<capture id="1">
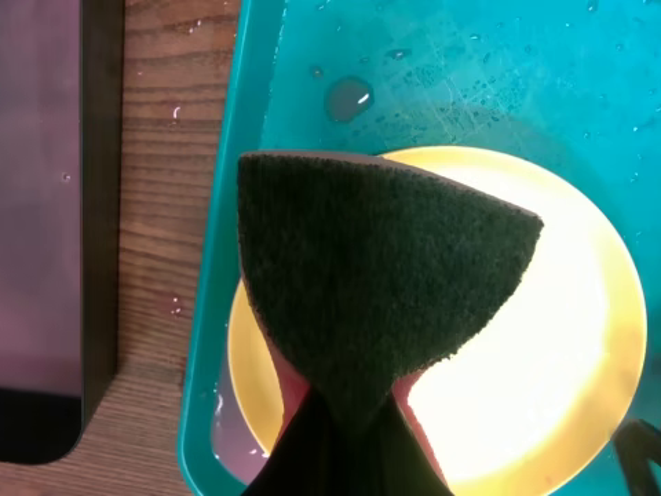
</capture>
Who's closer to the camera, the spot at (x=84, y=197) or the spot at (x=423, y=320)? spot at (x=423, y=320)
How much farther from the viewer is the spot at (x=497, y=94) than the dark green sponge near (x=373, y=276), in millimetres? 117
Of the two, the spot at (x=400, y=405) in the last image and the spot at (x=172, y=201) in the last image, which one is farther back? spot at (x=172, y=201) in the last image
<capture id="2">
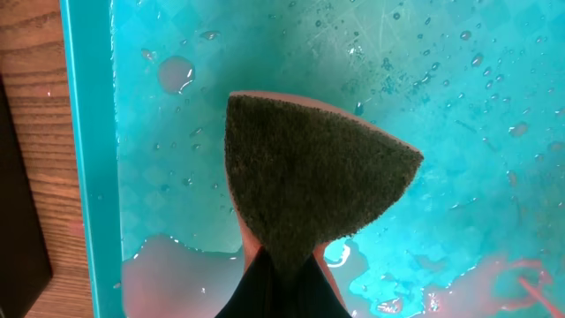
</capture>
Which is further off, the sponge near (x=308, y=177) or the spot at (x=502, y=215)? spot at (x=502, y=215)
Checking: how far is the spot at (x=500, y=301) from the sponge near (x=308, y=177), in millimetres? 219
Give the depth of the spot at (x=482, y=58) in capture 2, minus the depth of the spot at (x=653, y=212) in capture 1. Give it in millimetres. -51
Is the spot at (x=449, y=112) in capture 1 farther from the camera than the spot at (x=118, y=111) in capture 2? yep
